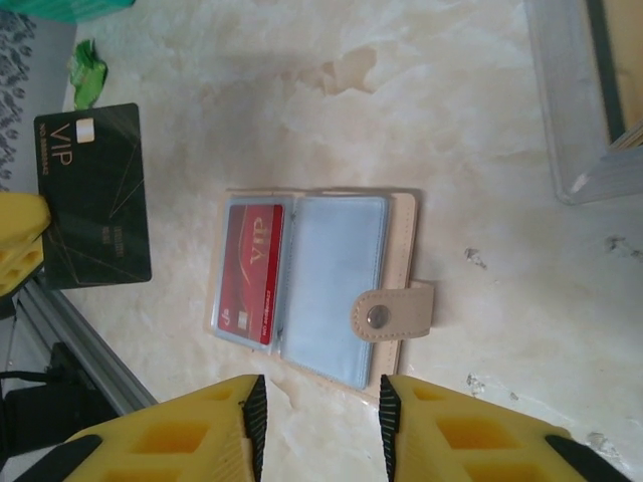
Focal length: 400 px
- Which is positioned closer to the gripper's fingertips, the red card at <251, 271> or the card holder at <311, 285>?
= card holder
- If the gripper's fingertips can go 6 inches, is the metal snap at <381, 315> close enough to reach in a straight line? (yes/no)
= Yes.
